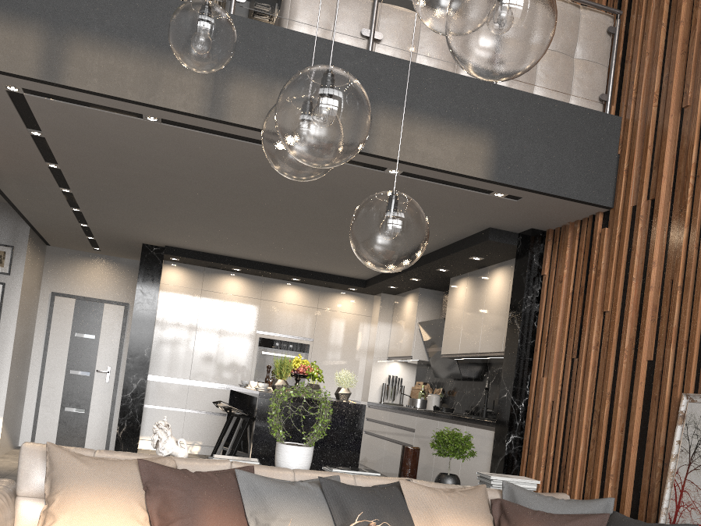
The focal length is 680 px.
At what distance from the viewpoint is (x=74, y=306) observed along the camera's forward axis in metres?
9.00

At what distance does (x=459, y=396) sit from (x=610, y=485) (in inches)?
134

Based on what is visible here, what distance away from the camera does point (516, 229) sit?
5.38 metres

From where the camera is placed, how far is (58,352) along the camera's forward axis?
8.85 meters

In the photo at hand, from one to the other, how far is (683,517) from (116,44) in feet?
12.6

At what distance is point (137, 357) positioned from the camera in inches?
307

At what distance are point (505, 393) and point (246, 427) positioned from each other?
215cm

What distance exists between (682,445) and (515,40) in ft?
9.08

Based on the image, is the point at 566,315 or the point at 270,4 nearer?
the point at 270,4

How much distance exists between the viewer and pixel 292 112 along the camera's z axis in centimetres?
166

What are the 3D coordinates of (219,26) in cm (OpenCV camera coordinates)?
(-35, -62, 194)

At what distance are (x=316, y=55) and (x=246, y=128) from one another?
23.4 inches

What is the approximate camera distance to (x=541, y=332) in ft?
16.8

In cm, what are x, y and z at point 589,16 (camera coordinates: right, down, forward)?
(157, -159, 482)

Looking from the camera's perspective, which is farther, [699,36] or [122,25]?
[699,36]

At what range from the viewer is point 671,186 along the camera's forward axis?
4097 millimetres

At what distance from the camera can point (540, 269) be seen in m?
5.27

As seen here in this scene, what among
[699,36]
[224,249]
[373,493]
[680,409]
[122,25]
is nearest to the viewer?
[373,493]

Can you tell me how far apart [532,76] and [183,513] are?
346 cm

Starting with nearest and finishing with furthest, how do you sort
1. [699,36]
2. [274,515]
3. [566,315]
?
[274,515] → [699,36] → [566,315]

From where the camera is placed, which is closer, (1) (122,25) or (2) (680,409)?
(2) (680,409)

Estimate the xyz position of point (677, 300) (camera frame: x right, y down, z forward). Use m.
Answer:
(1.81, 0.21, 3.81)

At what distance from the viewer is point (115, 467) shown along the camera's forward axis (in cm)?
293
